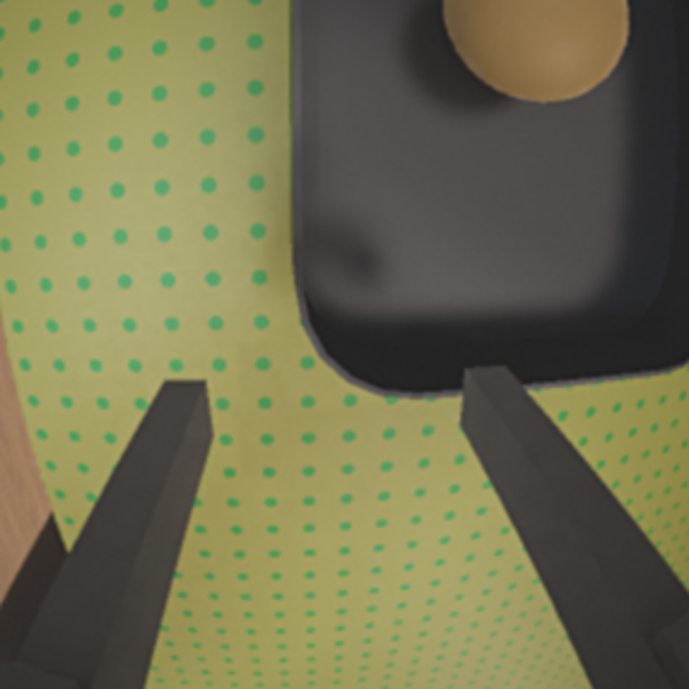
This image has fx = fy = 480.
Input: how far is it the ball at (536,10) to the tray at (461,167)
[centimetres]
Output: About 7.8 centimetres
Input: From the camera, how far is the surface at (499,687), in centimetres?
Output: About 34.3 centimetres
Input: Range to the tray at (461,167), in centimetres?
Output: About 18.1 centimetres
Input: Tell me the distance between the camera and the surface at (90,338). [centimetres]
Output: About 18.9 centimetres
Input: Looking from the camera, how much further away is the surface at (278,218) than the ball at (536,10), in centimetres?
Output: About 7.5 centimetres
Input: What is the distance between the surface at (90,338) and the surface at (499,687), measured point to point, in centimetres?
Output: About 42.8 centimetres
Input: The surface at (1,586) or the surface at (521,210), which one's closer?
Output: The surface at (521,210)
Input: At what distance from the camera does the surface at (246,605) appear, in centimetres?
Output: About 25.8 centimetres
